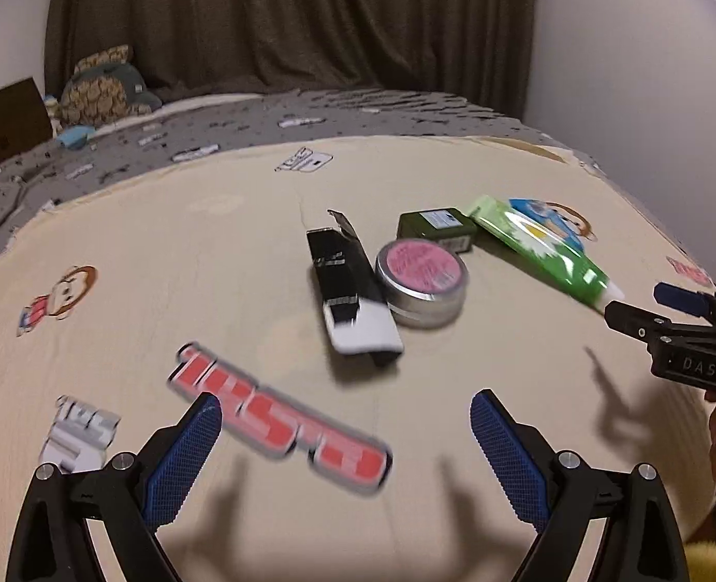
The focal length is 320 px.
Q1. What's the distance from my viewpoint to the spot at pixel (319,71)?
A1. 117.3 cm

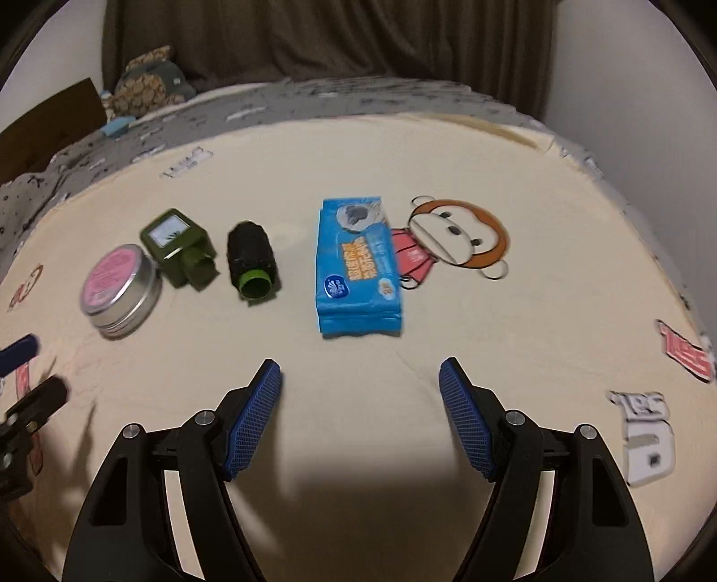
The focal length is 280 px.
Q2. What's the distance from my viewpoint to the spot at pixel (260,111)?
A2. 44.9 cm

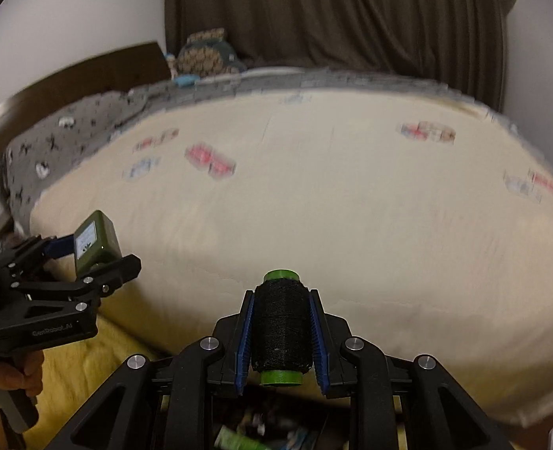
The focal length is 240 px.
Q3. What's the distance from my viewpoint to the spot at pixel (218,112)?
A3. 58.4 cm

